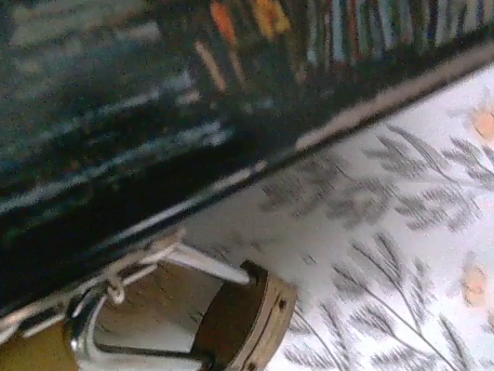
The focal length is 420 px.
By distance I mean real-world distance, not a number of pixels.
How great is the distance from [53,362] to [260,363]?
2.09 inches

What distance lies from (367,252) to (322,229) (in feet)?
0.061

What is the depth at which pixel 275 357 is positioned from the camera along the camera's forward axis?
127mm

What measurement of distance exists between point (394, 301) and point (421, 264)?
0.055 feet

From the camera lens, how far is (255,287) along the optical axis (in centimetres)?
11.6

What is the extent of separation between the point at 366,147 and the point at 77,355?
103 mm

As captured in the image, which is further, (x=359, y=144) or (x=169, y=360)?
(x=359, y=144)

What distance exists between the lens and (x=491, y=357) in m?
0.151

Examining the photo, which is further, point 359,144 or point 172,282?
point 359,144

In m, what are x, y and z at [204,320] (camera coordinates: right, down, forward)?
(-0.012, 0.038, 0.121)

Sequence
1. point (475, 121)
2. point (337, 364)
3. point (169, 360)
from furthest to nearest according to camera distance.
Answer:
point (475, 121)
point (337, 364)
point (169, 360)

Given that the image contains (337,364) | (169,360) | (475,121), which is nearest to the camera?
(169,360)

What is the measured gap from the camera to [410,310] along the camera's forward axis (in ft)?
0.467

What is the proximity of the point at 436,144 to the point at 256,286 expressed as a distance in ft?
0.283

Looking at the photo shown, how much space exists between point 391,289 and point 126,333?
0.279 feet

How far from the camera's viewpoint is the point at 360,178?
140mm

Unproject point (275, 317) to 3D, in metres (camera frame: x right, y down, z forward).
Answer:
(0.008, 0.037, 0.117)

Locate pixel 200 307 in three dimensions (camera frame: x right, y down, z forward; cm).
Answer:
(-1.3, 3.5, 12.2)

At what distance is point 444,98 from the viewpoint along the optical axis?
6.01 inches

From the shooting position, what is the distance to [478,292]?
151 mm

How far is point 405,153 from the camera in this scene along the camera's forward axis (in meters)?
0.146

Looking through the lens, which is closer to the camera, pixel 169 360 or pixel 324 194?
pixel 169 360

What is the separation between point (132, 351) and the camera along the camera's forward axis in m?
0.109
